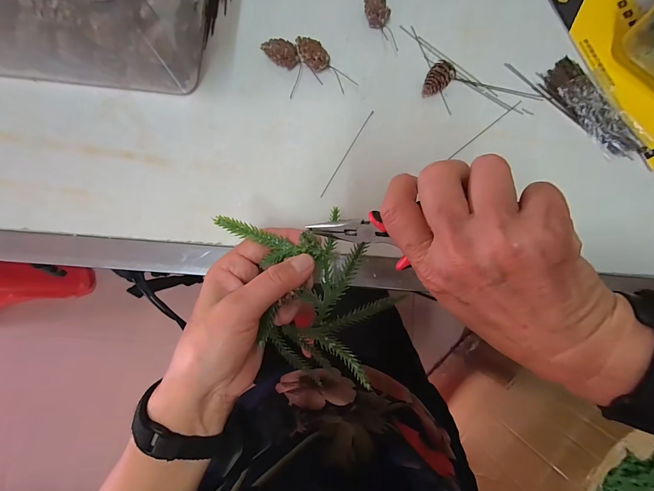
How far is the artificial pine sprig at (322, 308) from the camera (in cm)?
23.0
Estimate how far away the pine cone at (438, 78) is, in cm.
32.1
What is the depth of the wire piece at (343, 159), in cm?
32.2
